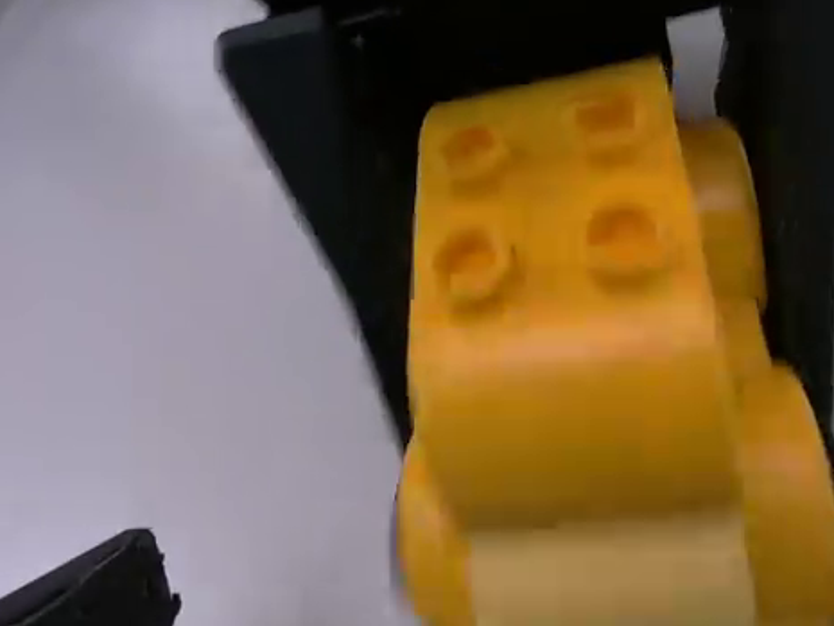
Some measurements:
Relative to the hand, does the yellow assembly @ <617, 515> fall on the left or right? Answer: right
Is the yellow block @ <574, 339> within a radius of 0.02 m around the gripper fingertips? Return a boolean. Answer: false
